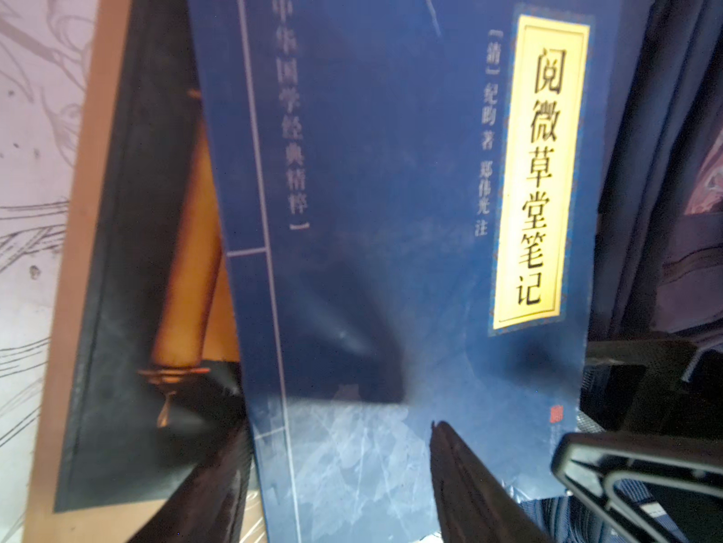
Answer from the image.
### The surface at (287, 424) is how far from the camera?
8.4 cm

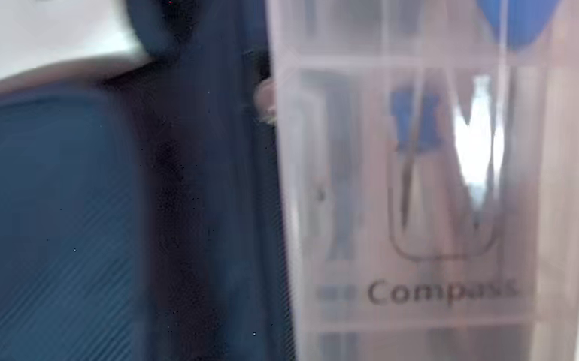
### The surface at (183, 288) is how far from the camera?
16.8 cm

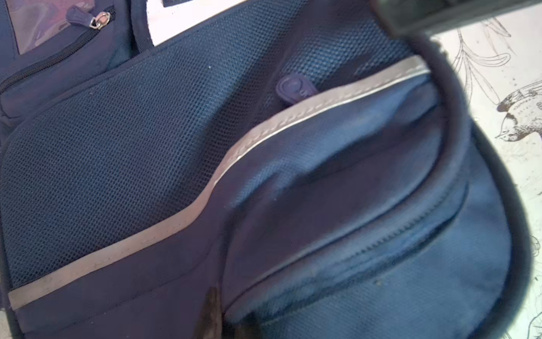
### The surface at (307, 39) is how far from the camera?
12.0 cm

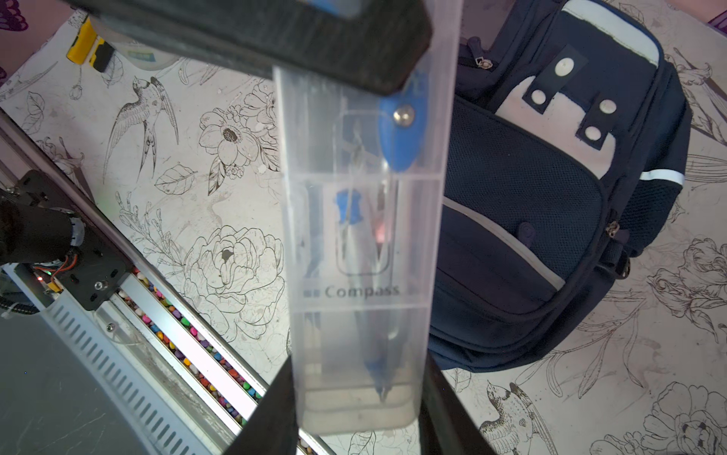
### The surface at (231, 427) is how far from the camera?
30.0 cm

